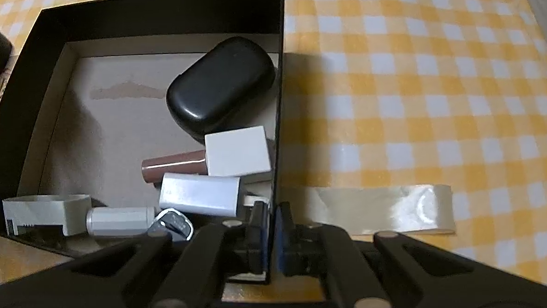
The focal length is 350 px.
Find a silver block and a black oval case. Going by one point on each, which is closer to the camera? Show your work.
Silver block: at (200, 196), depth ≈ 18.8 cm
Black oval case: at (221, 87), depth ≈ 22.6 cm
Comparison: 18.8 < 22.6
Closer to the camera: silver block
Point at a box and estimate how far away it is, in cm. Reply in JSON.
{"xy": [12, 98], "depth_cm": 19.8}
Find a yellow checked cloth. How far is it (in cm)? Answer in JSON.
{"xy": [406, 33], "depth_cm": 27.6}
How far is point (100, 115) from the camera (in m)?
0.253
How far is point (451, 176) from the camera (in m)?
0.221
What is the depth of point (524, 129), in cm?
23.3
